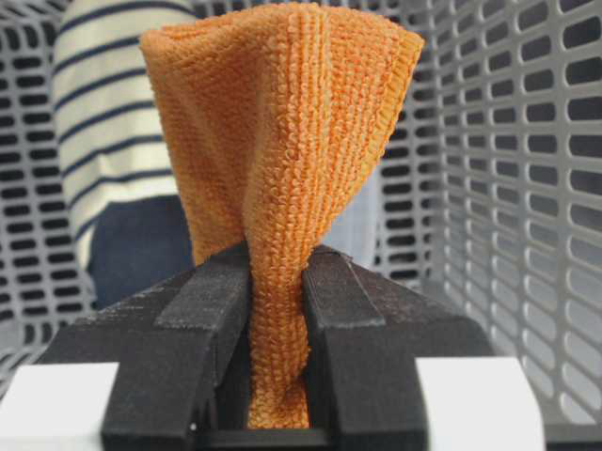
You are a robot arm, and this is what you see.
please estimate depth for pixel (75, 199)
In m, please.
Measured from the camera, pixel (75, 199) is 0.372 metres away.

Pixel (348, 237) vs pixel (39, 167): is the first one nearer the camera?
Yes

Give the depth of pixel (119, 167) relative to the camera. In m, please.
From the viewpoint of this photo, pixel (119, 167) is 0.354 metres away.

